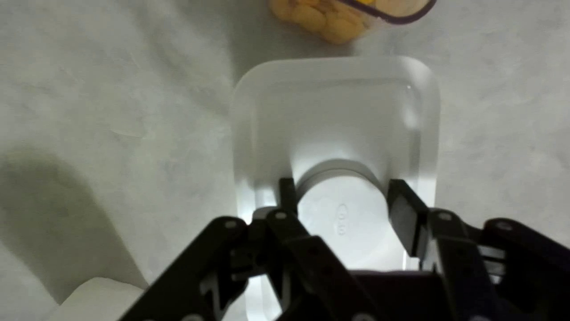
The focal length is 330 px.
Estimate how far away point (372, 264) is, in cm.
18.5
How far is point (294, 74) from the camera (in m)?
0.163
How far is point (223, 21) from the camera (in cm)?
32.0
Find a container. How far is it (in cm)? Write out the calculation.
Pixel: (335, 116)
Edge pixels: (234, 163), (436, 163)
Size in pixels = 436 - 234 = 202 px
True size ≈ 10.8 cm
Distance from the camera = focal length · true size / size in pixels = 330 · 10.8 / 202 = 17.6 cm
